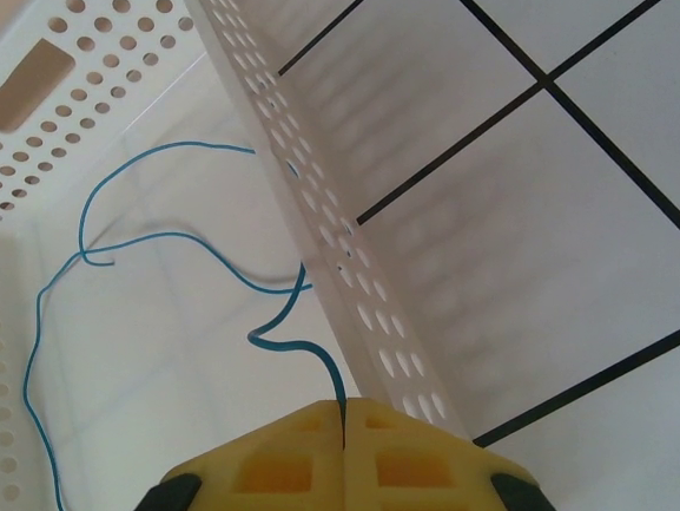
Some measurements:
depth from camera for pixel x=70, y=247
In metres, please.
Somewhere near 0.298 metres.

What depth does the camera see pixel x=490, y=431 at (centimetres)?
About 16.3 centimetres from the camera.

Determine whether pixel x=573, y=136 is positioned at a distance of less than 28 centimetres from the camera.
yes

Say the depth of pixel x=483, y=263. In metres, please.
0.177 metres or so.

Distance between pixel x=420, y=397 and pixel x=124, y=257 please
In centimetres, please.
~20.2 centimetres

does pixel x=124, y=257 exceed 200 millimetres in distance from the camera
yes

